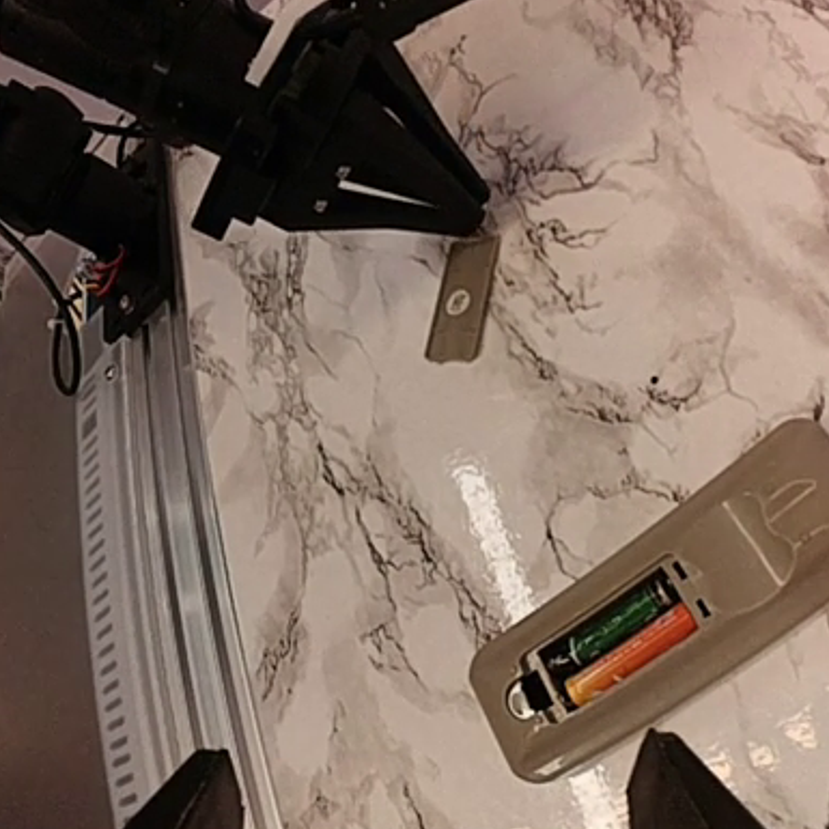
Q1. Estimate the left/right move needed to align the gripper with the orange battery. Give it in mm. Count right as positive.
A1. +67

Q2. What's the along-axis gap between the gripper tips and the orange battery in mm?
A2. 81

